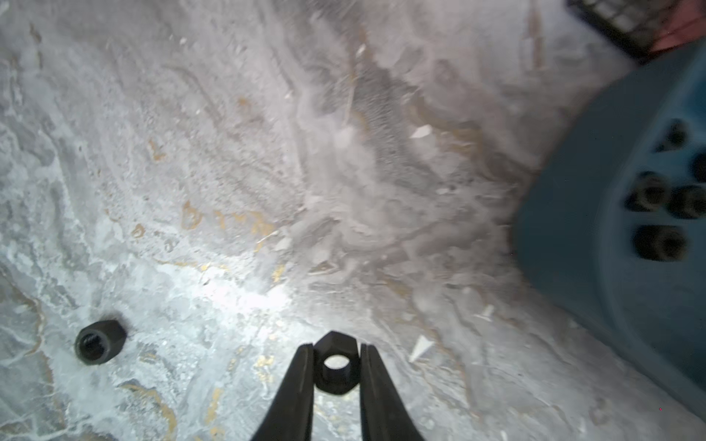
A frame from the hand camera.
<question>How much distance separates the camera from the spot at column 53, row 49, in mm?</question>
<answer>148</answer>
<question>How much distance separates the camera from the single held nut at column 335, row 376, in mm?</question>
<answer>86</answer>
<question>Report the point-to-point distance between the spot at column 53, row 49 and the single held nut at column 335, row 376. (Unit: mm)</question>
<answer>233</answer>
